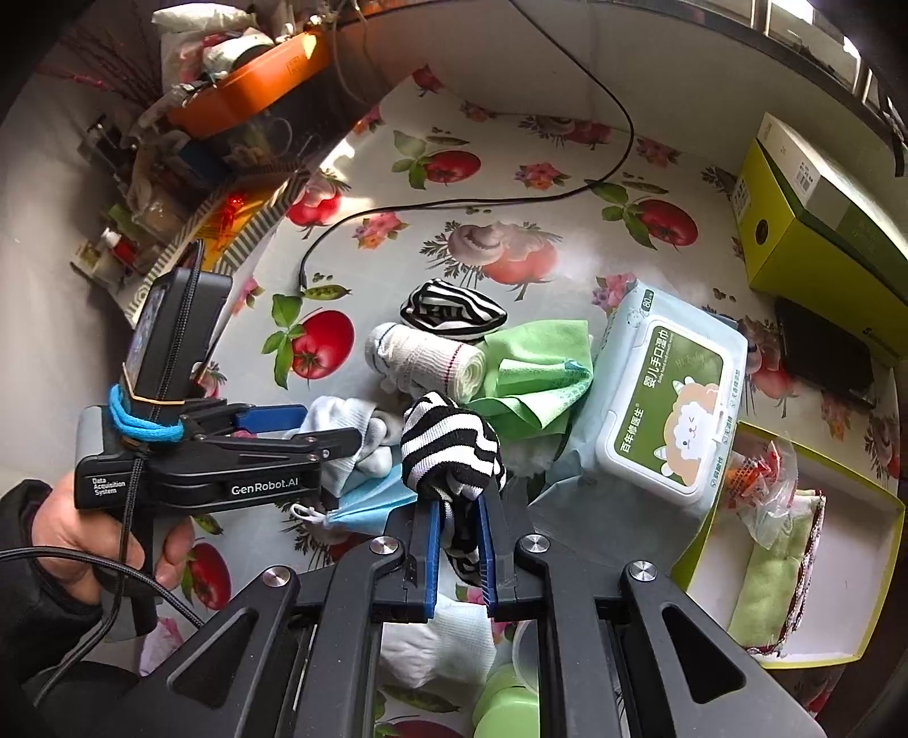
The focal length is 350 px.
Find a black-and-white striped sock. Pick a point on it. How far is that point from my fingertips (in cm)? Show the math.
Where the fingertips would meet: pixel (456, 481), depth ≈ 12.9 cm
Black-and-white striped sock: pixel (458, 313), depth ≈ 24.5 cm
Forward = object depth − fingertip depth = 24.5 − 12.9 = 11.6 cm
Right of the fingertips ≈ 0.3 cm
Down from the fingertips ≈ -8.8 cm
Distance = √(forward² + right² + down²) = √(11.6² + 0.3² + (-8.8)²) = 14.6 cm
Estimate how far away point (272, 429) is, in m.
0.230
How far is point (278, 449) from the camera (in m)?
0.149
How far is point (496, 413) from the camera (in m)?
0.203
